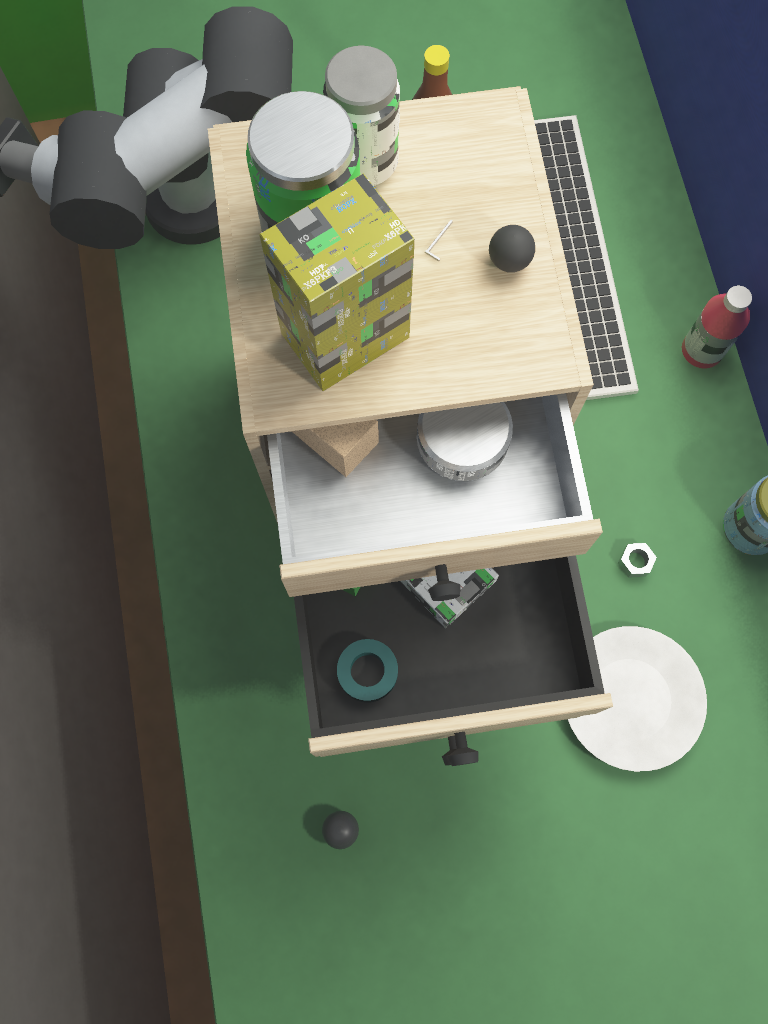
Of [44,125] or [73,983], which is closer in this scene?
[73,983]

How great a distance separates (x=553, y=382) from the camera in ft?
2.751

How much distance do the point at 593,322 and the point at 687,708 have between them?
1.702 ft

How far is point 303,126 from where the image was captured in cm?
75.2

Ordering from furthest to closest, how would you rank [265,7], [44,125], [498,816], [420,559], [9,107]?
[44,125] → [9,107] → [265,7] → [498,816] → [420,559]

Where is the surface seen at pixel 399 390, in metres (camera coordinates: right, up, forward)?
(0.013, 0.102, 0.837)

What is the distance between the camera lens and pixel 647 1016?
1.113m

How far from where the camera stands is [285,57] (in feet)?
3.775

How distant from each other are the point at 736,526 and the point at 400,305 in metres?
0.637

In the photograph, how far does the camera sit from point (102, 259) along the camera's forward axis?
220.2cm

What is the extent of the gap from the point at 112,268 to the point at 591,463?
1.339m

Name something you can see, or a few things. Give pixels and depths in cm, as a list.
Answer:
- ball [340, 829]: 112.9 cm

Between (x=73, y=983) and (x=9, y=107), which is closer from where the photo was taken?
(x=73, y=983)

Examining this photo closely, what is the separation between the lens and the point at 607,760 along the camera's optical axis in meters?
1.169

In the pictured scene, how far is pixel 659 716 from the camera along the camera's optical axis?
120.2cm

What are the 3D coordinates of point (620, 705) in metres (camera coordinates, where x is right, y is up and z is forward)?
(0.287, -0.235, 1.206)

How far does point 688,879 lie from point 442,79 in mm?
1003

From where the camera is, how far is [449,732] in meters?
0.870
